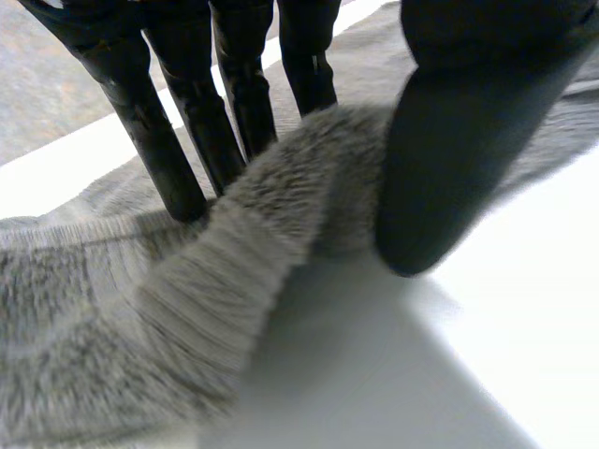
- how far the surface at x=62, y=46 from the surface at x=84, y=152
Reply in plain English.
- The distance is about 0.191 meters.
- What distance separates the surface at x=51, y=138 from the camera? Reply in plain English.
- Around 0.619 meters.
- does the surface at x=84, y=152 exceed 1.2 meters in distance from the camera
Answer yes or no.
- No.
